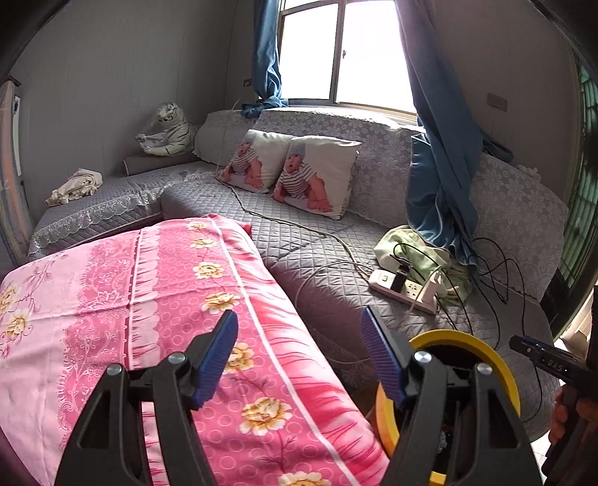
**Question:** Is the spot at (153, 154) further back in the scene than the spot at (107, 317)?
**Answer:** Yes.

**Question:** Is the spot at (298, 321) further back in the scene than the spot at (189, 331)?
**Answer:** Yes.

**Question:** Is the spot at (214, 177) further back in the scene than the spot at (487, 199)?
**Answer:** Yes.

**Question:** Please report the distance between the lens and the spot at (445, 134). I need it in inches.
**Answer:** 26.3 inches.

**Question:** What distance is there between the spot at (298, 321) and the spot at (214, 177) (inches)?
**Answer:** 51.9 inches.

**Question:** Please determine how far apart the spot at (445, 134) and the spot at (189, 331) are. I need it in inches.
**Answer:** 39.1 inches.

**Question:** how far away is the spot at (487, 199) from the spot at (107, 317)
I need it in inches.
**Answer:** 46.9 inches.

